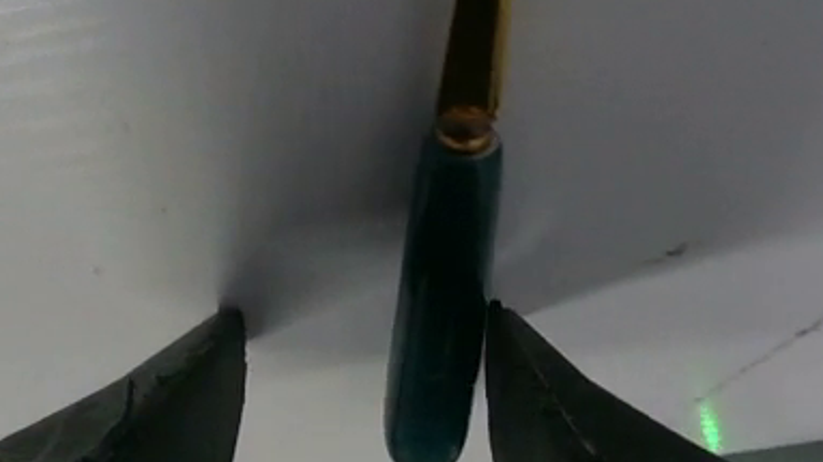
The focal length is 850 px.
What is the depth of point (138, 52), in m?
0.10
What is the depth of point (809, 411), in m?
0.19
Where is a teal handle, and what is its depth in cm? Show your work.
Position in the image: (448, 248)
Opposite edges: (399, 299), (484, 309)
Size in the image = sqrt((484 - 399)**2 + (309 - 299)**2) = 86 px
Actual size ~ 1.3 cm
Depth = focal length * actual size / size in the image = 850 * 1.3 / 86 = 12.8 cm
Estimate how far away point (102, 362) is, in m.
0.15
